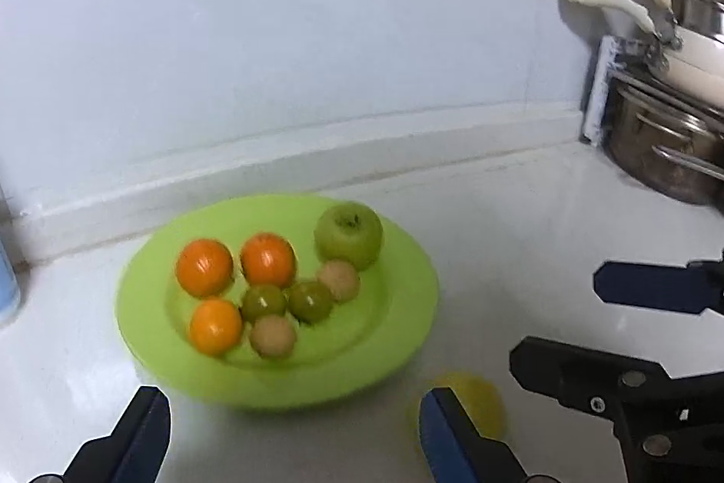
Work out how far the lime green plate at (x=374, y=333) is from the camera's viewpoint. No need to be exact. 29 cm.
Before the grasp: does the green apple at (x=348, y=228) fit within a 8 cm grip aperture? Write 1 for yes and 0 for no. 1
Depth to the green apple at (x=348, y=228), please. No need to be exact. 32 cm.
